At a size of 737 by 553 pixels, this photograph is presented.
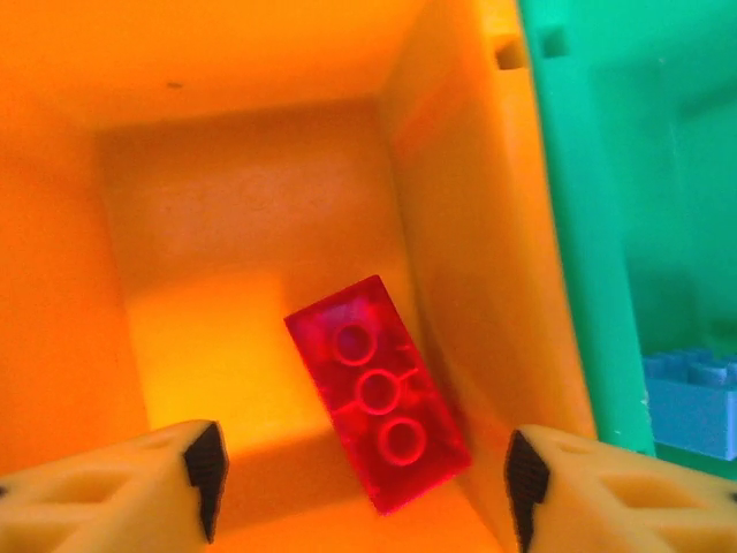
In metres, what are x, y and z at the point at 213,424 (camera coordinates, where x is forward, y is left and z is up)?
(0.093, 0.030, -0.030)

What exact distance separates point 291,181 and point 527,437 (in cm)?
11.2

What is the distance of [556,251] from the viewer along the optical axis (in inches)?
3.96

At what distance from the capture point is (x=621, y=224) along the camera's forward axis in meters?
0.181

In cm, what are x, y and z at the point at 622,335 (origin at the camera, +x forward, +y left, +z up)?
(10.6, -6.2, -1.3)

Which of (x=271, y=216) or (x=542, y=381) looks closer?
(x=542, y=381)

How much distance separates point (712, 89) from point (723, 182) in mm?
36

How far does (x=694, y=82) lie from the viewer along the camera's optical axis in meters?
0.173

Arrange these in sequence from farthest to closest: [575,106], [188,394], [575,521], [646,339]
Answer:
1. [646,339]
2. [188,394]
3. [575,106]
4. [575,521]

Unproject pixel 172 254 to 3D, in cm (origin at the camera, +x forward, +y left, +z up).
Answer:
(15.3, 6.4, 0.9)

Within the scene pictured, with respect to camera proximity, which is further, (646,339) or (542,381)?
(646,339)

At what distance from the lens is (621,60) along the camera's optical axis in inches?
6.95

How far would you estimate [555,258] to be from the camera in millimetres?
101

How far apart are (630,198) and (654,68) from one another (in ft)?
0.178

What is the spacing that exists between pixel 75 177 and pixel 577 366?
6.00 inches

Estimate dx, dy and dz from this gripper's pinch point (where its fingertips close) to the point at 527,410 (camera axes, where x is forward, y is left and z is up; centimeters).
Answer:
(2.3, -4.2, 0.1)

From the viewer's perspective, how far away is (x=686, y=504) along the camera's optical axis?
0.065 m

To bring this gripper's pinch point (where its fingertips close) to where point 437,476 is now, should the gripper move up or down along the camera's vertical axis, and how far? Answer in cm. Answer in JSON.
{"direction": "down", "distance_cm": 2.5}

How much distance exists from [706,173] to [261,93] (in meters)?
0.178

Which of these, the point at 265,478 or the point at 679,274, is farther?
the point at 679,274

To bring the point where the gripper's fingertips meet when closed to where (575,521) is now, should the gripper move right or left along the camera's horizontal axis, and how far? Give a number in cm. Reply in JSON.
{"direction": "right", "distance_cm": 3.2}

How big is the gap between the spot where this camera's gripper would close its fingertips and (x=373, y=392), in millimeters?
40

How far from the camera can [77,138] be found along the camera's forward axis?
14.4cm

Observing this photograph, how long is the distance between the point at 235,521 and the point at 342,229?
107 mm

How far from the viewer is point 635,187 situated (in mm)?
182

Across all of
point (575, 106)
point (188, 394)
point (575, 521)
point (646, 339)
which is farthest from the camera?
point (646, 339)

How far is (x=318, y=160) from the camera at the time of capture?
0.161m
